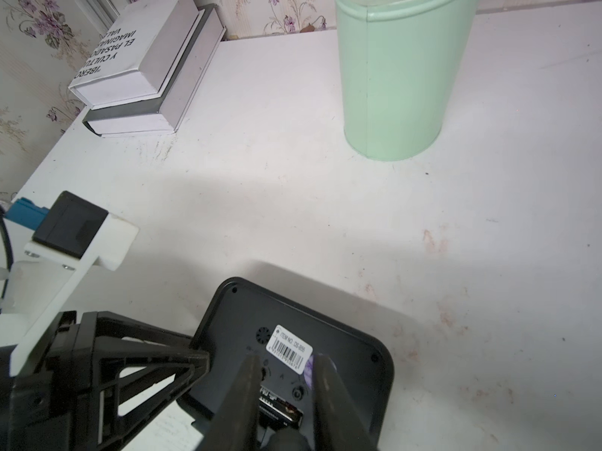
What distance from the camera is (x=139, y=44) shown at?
362 mm

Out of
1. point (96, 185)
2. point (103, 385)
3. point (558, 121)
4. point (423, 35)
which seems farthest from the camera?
point (96, 185)

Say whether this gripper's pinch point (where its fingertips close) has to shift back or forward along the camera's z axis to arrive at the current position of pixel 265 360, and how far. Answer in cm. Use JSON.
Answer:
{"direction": "forward", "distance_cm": 9.2}

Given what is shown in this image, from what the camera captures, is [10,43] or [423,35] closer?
[423,35]

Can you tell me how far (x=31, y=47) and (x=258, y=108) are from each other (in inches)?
19.15

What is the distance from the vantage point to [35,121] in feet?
1.52

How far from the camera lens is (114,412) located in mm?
142

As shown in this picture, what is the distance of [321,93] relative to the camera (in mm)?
357

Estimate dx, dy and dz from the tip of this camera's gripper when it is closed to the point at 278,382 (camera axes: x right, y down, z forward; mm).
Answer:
(0, -5, -18)

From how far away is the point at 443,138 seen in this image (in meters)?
0.28

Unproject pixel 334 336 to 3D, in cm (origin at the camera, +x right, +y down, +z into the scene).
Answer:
(2.4, 7.5, 18.5)

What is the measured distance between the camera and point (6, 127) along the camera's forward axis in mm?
429

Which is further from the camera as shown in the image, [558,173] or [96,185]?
[96,185]

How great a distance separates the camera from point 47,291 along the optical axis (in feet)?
0.44

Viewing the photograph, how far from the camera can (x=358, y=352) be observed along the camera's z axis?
17.9 centimetres

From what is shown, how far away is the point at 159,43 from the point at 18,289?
0.37 metres

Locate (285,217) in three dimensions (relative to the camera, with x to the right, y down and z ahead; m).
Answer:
(-0.018, -0.009, 0.282)

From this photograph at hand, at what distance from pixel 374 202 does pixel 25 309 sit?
27.7cm

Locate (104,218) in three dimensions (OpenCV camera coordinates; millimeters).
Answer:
(-117, -4, 142)

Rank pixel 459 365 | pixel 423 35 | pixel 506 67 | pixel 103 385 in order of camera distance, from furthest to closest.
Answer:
1. pixel 506 67
2. pixel 459 365
3. pixel 423 35
4. pixel 103 385

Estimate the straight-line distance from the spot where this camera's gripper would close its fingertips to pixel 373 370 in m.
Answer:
0.10

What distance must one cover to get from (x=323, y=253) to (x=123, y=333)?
179 millimetres

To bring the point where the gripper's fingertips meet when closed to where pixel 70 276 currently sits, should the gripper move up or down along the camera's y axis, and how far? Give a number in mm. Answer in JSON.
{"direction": "up", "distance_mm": 24}

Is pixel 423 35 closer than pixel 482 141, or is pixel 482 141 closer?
pixel 423 35

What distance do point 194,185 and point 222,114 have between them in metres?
0.13

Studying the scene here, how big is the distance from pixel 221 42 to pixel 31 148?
42.9cm

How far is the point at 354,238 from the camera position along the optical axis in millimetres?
255
